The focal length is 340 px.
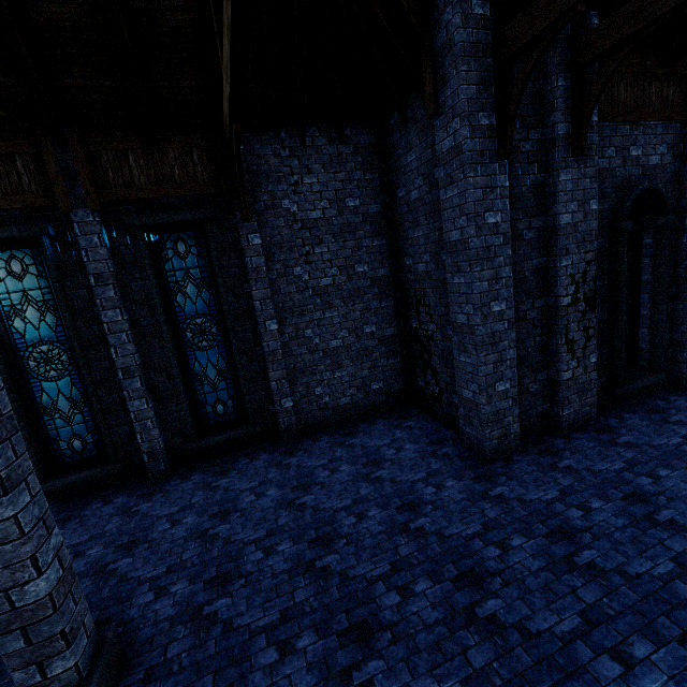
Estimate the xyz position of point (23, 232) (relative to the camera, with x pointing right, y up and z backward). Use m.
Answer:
(-5.96, 2.07, -6.39)

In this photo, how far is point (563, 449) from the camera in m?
6.57

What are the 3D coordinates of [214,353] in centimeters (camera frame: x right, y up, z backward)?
(-308, -24, -818)

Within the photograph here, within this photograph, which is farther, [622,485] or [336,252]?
[336,252]

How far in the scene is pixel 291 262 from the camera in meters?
8.00

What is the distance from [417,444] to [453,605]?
3.64m

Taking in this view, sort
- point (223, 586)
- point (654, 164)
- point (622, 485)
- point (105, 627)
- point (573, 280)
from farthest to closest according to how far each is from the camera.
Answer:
1. point (654, 164)
2. point (573, 280)
3. point (622, 485)
4. point (223, 586)
5. point (105, 627)

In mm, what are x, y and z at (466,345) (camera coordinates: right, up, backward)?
(2281, -30, -6375)

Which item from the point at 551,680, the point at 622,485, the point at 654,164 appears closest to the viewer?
the point at 551,680

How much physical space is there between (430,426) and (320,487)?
3134 millimetres

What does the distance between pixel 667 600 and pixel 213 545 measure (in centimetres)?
586

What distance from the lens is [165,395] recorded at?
776 cm

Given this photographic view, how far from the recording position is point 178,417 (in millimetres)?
7918

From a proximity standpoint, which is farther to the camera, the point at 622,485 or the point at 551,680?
the point at 622,485

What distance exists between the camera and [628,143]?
268 inches

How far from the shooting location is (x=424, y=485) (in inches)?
242

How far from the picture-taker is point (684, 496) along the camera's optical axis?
503 cm

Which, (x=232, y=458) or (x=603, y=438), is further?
(x=232, y=458)

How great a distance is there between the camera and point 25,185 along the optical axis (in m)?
6.23

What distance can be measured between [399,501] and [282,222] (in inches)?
245

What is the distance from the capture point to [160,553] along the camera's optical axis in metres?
5.49

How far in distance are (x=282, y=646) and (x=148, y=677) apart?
146 centimetres

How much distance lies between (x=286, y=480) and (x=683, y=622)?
5.76m
